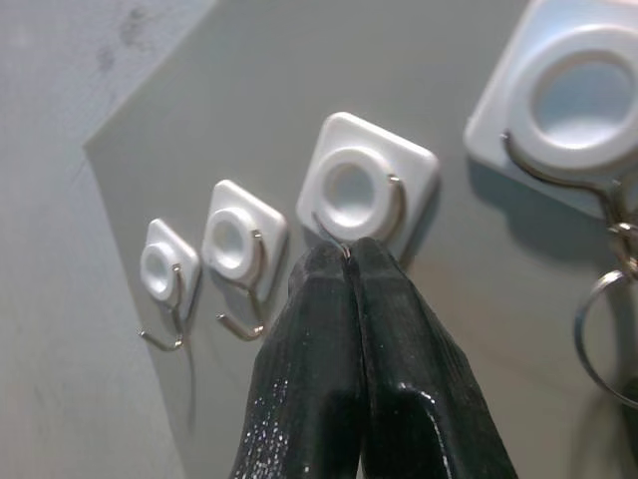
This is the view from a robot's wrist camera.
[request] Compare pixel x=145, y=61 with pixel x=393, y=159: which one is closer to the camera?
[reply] Looks like pixel x=393, y=159.
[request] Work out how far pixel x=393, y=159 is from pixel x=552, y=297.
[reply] Around 5.5 cm.
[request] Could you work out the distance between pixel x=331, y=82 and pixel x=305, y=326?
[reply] Straight line: 9.1 cm.
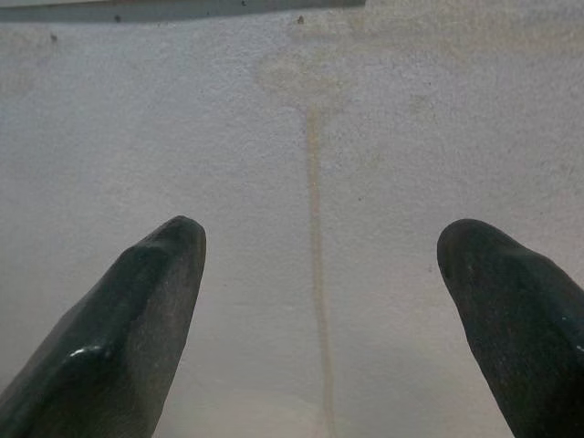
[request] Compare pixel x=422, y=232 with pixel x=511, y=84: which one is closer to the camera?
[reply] Looks like pixel x=511, y=84.
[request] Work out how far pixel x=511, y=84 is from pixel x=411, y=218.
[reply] Around 9.3 cm.
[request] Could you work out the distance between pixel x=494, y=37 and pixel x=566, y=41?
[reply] Straight line: 3.2 cm.
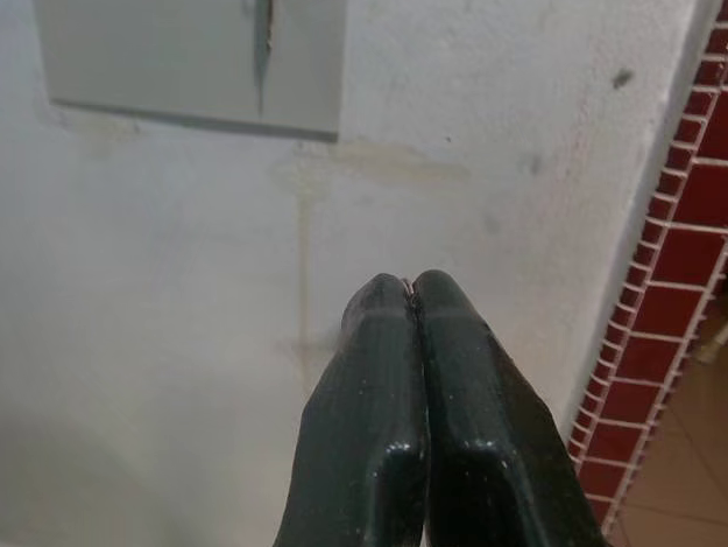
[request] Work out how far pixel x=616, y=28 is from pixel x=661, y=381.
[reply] Around 31.1 cm.
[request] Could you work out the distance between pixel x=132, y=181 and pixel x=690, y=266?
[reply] Straight line: 52.0 cm.
